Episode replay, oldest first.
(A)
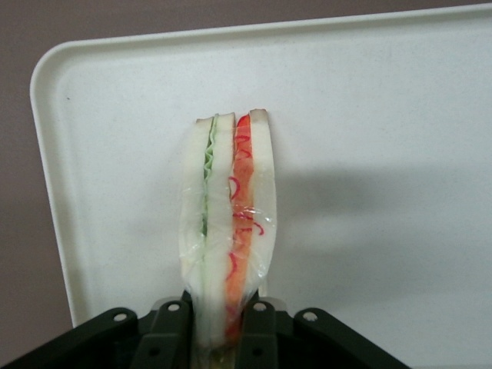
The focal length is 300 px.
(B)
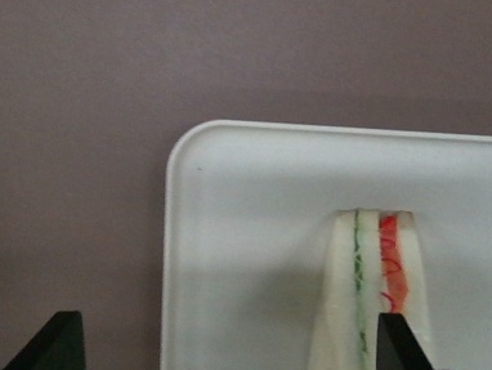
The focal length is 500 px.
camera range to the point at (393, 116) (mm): 301
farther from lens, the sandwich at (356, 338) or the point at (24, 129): point at (24, 129)
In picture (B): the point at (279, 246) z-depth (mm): 316
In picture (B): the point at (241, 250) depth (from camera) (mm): 317
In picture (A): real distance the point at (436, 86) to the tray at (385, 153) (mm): 52
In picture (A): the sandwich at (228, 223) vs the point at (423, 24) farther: point at (423, 24)
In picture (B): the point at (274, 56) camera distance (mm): 300
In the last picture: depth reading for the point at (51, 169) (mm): 320
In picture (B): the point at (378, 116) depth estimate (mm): 301
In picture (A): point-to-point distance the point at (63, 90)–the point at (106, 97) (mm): 30
